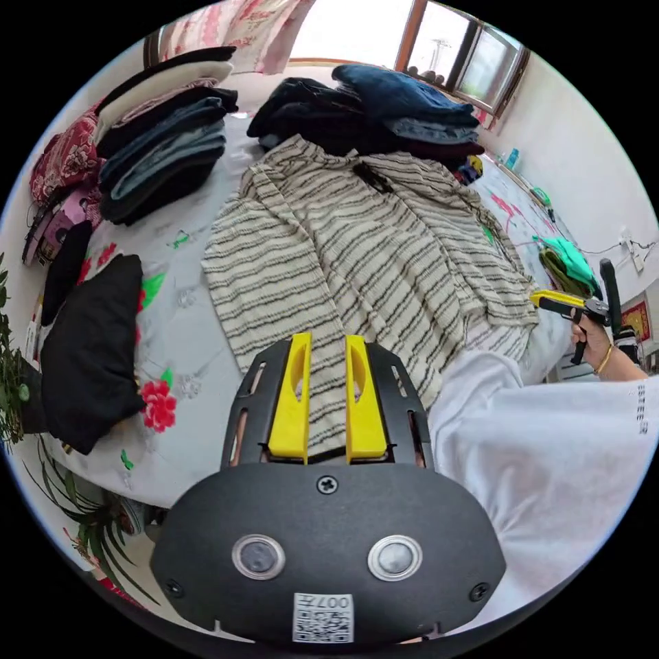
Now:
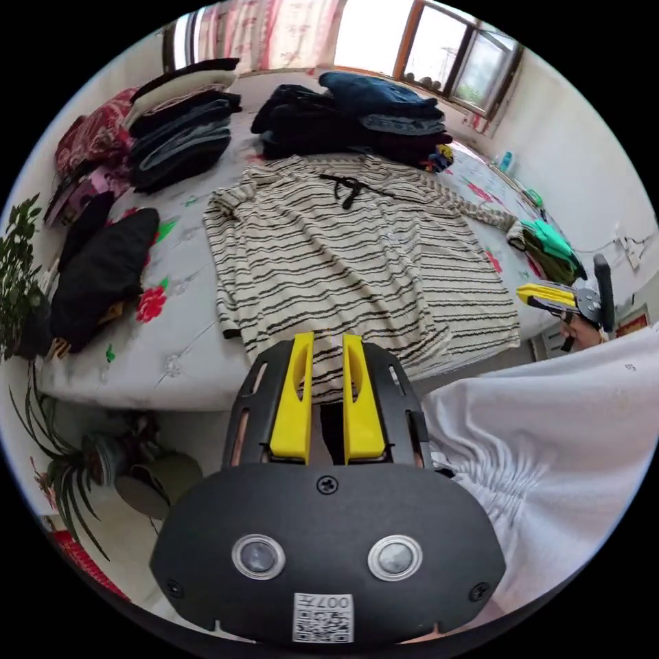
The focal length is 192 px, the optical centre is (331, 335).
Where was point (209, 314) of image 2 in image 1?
hidden
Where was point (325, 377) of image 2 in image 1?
hidden
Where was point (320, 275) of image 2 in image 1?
hidden
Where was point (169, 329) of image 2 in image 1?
[198, 445]
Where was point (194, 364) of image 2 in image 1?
hidden
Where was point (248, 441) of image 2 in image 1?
on the gripper
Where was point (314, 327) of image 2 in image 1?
hidden
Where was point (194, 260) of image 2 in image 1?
[201, 346]
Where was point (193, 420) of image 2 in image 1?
hidden
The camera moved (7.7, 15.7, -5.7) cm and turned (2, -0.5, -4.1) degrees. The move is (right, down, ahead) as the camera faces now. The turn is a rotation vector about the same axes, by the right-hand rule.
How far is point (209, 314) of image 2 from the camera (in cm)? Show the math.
In image 1: hidden, so can't triangulate
Depth by eye ≈ 27.4 cm
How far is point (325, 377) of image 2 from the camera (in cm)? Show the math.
In image 1: hidden, so can't triangulate
Depth by eye ≈ 26.5 cm
